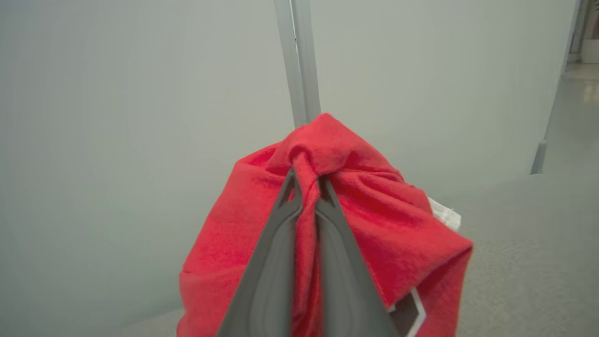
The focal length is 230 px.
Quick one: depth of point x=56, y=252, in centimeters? around 42.7 centimeters
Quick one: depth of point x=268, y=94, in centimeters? around 45.6 centimeters
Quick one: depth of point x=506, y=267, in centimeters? around 28.8 centimeters
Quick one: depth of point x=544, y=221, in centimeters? around 37.5 centimeters
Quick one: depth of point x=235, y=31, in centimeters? around 39.7 centimeters
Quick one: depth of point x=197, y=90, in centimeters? around 41.8 centimeters
